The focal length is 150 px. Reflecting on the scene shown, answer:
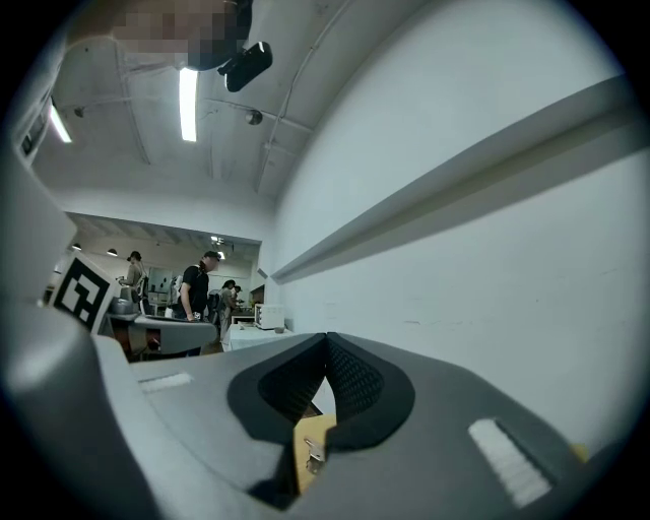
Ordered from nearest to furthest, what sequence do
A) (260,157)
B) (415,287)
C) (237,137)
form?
(415,287)
(237,137)
(260,157)

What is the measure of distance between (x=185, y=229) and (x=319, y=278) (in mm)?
2362

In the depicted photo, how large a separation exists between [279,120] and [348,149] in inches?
46.11

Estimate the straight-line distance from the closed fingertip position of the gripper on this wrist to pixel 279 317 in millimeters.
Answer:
1650

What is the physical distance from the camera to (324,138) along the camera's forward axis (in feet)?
3.86

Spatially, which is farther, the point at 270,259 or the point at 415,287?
the point at 270,259

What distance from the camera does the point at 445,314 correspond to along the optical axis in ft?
1.45

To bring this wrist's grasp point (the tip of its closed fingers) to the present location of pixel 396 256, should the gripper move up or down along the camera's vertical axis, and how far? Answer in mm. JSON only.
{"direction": "up", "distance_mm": 57}

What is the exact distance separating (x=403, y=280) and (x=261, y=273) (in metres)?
2.42

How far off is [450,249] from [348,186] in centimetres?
57.2

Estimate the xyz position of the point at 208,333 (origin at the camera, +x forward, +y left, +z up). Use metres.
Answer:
(0.130, 0.126, -0.082)

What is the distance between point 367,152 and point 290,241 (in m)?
1.12

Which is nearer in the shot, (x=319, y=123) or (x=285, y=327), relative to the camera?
(x=319, y=123)

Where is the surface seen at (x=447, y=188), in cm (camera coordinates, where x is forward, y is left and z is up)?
(45.4, -44.6, 25.5)

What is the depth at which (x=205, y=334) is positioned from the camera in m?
0.12

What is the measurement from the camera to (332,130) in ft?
3.46

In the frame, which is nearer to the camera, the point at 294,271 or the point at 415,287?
the point at 415,287

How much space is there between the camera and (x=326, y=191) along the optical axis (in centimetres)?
99.7

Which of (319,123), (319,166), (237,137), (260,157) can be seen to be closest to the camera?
(319,166)

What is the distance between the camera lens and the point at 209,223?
6.976 ft

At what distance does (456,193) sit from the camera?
433 millimetres

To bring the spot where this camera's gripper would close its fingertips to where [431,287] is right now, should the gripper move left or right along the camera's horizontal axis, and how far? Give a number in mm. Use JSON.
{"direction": "right", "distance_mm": 395}

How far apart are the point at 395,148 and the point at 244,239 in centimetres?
256.4

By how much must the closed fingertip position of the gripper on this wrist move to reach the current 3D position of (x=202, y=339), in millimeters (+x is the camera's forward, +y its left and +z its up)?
(13, 120, -31)

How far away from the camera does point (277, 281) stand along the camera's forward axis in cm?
246.8

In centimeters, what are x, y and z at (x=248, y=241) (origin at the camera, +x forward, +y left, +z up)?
(250.1, 136.9, 28.0)

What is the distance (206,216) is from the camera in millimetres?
2116
